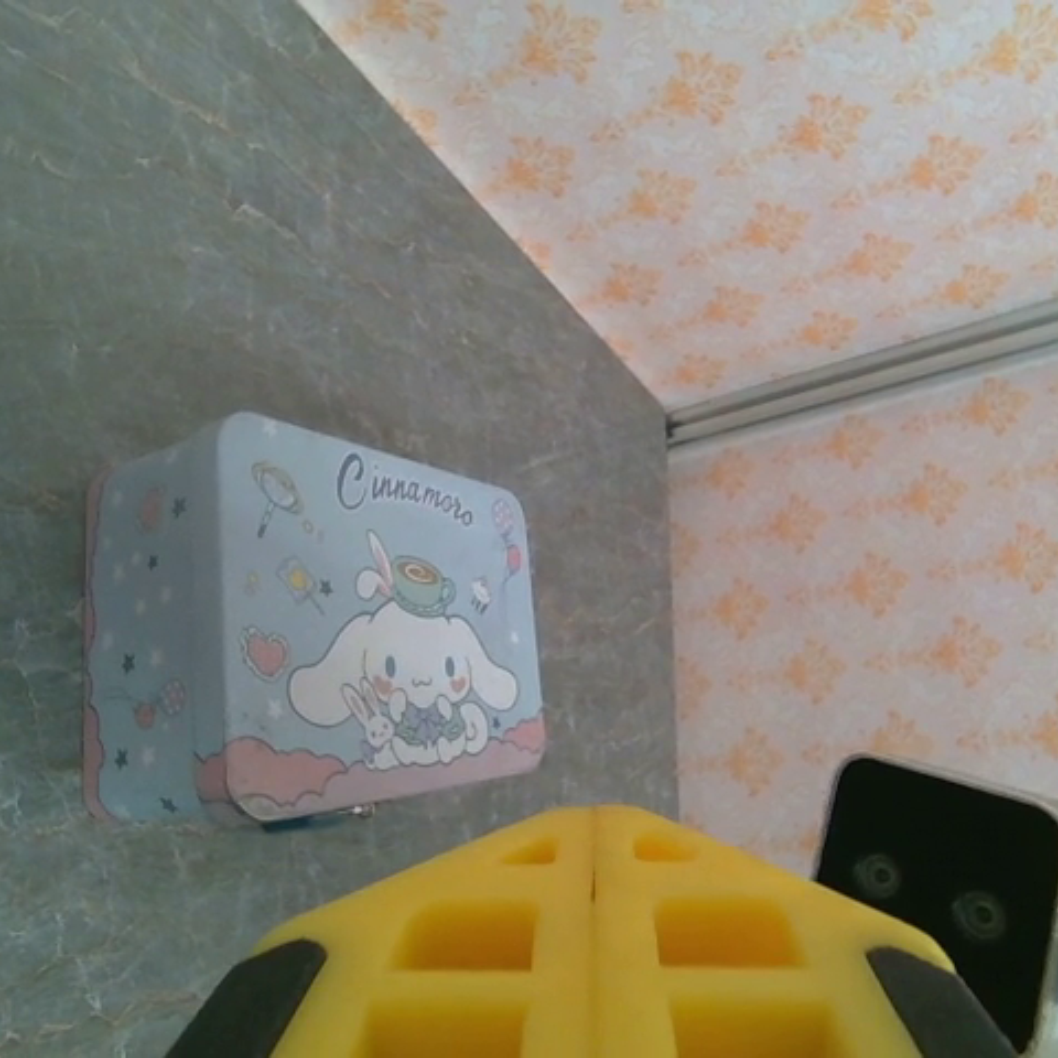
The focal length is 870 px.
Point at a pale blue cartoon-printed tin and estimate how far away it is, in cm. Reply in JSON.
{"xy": [311, 644], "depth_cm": 28.5}
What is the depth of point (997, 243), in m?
0.68
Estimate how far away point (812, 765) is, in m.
0.72
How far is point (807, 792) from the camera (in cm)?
71.8
